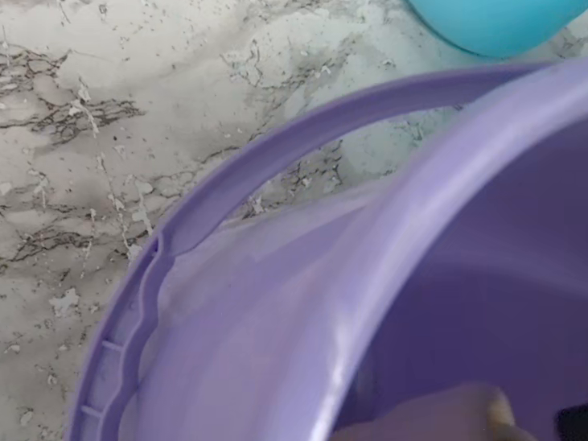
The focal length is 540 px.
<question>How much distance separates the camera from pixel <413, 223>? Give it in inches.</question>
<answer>3.4 inches</answer>
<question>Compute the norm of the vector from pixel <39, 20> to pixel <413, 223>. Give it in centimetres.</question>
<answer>31.5 centimetres</answer>
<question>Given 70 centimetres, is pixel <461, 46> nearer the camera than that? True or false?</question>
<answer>True</answer>
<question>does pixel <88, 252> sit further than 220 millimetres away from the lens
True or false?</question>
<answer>True</answer>
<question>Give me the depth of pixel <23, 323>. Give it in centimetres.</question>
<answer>25.0 centimetres</answer>
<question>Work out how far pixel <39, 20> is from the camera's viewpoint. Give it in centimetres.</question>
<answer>32.3 centimetres</answer>
